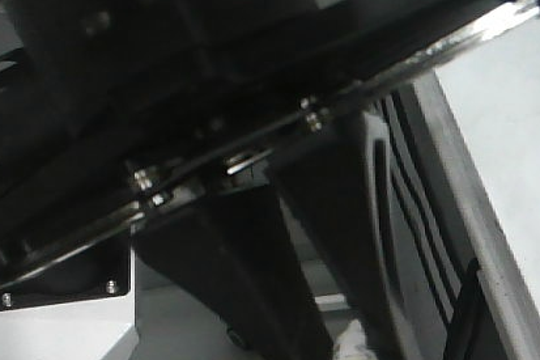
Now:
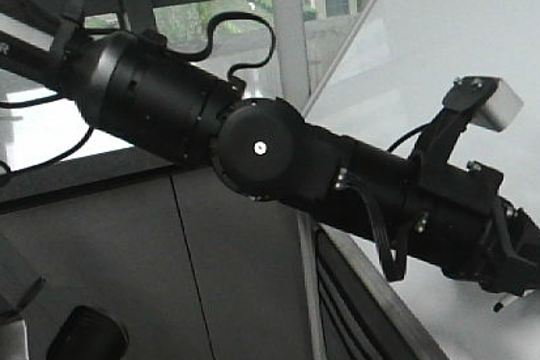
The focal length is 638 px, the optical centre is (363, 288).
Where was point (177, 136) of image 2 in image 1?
moved
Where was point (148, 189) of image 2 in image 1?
out of view
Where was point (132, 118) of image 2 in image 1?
moved
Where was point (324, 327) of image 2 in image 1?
hidden
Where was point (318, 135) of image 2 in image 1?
moved
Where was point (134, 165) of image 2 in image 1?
out of view
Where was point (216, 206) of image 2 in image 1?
out of view
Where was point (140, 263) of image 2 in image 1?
hidden
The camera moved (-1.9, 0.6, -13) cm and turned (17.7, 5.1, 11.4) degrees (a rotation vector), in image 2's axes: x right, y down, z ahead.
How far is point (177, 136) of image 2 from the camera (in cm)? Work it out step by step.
Same point in image 1: it moved, so can't triangulate
Estimated depth ≈ 34.7 cm
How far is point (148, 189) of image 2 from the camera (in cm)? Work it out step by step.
Same point in image 1: out of view, so can't triangulate
Estimated depth ≈ 99.9 cm
